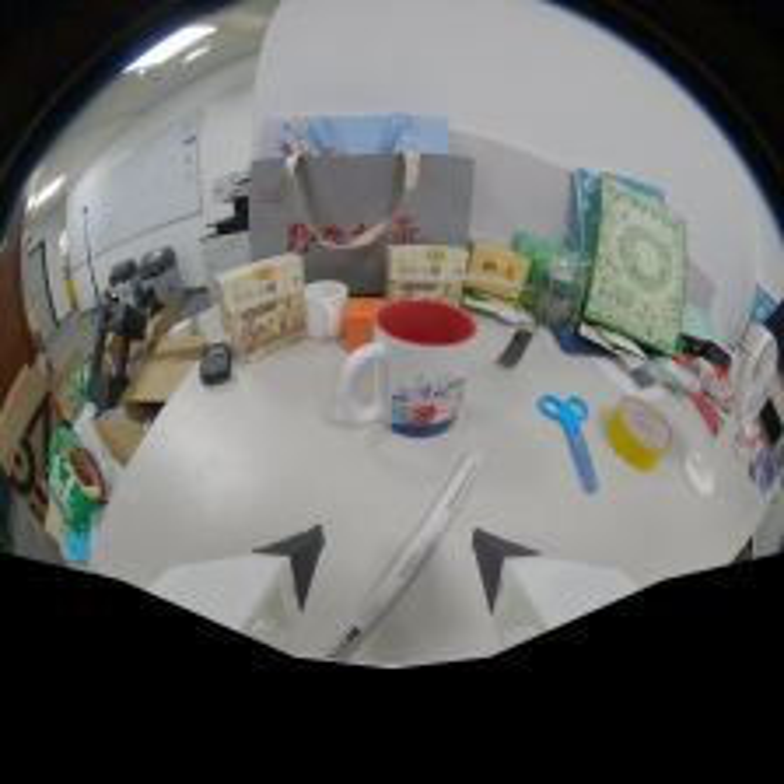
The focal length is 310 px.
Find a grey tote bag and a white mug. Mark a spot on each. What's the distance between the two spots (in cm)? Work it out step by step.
Grey tote bag: at (341, 215), depth ≈ 34.2 cm
White mug: at (421, 348), depth ≈ 20.7 cm
Difference in the image plane ≈ 21.7 cm
Depth difference = 34.2 - 20.7 = 13.5 cm
Distance = sqrt(difference in the image plane^2 + depth difference^2) = sqrt(21.7^2 + 13.5^2) = 25.6 cm
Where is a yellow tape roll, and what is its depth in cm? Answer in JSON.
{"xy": [638, 432], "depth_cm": 22.6}
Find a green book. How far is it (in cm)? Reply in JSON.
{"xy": [638, 285], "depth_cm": 35.2}
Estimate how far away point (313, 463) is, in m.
0.239
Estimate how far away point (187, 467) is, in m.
0.224
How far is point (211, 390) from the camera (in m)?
0.303
